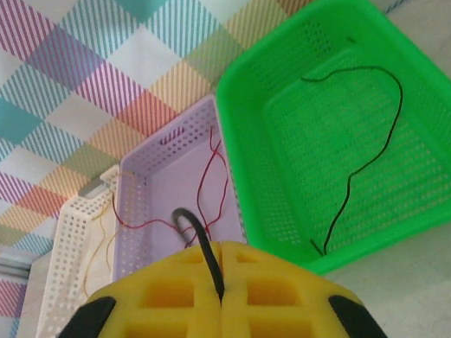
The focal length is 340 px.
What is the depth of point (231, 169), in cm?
47.0
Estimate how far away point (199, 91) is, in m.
0.625
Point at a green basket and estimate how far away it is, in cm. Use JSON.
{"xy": [297, 135], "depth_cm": 54.3}
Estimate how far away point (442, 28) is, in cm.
47.6
